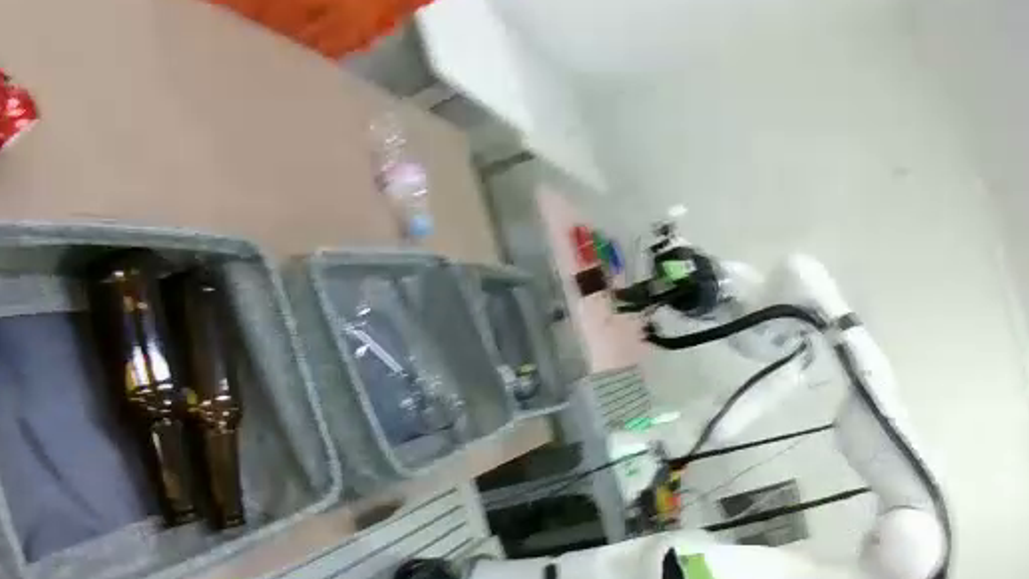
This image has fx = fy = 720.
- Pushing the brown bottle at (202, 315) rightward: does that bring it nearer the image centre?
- Yes
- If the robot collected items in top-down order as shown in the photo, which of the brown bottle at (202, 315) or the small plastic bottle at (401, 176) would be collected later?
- The brown bottle
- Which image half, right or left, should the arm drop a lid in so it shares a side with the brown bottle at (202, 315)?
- Left
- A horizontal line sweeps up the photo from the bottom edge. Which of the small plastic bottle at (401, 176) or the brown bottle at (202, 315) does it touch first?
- The brown bottle
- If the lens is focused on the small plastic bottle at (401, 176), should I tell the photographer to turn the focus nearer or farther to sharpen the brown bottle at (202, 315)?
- Nearer
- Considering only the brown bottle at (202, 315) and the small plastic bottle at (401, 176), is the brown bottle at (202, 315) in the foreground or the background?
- The foreground
